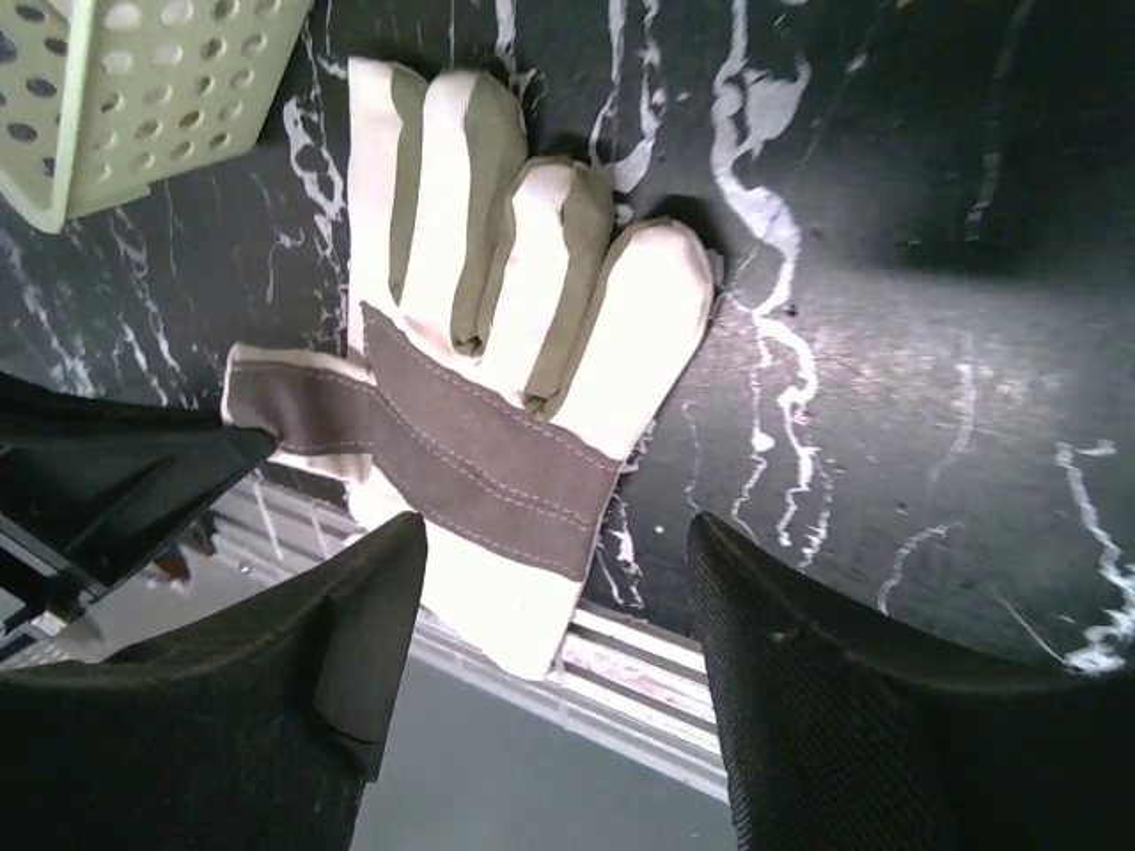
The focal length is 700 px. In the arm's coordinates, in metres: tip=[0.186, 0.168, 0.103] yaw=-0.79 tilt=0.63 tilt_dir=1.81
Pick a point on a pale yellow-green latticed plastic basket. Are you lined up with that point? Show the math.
Pale yellow-green latticed plastic basket: at (125, 96)
Going straight down, the gripper lands at: (718, 362)
Error right in the picture ≈ -0.160 m
Error up in the picture ≈ 0.071 m
Picture right, in the arm's axes = (cos(yaw), sin(yaw)) = (cos(-0.79), sin(-0.79)) = (0.704, -0.710)
Picture up, in the arm's axes = (-sin(yaw), cos(yaw)) = (0.710, 0.704)
Move = error right · picture right + error up · picture up = -0.160 · (0.704, -0.710) + 0.071 · (0.710, 0.704) = (-0.062, 0.164) m
Goal = tip + move = (0.186, 0.168) + (-0.062, 0.164) = (0.124, 0.332) m
Length of the move = √((-0.062)² + 0.164²) = 0.175 m
Lined up (within 0.02 m)? 0.175 ≥ 0.02, so no
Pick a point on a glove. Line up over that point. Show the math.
Glove: at (518, 350)
Going straight down, the gripper lands at: (718, 362)
Error right in the picture ≈ -0.064 m
Error up in the picture ≈ -0.006 m
Picture right, in the arm's axes = (cos(yaw), sin(yaw)) = (cos(-0.79), sin(-0.79)) = (0.704, -0.710)
Picture up, in the arm's axes = (-sin(yaw), cos(yaw)) = (0.710, 0.704)
Move = error right · picture right + error up · picture up = -0.064 · (0.704, -0.710) + (-0.006) · (0.710, 0.704) = (-0.049, 0.041) m
Goal = tip + move = (0.186, 0.168) + (-0.049, 0.041) = (0.137, 0.209) m
Length of the move = √((-0.049)² + 0.041²) = 0.064 m
Lined up before the move (within 0.02 m)? 0.064 ≥ 0.02, so no
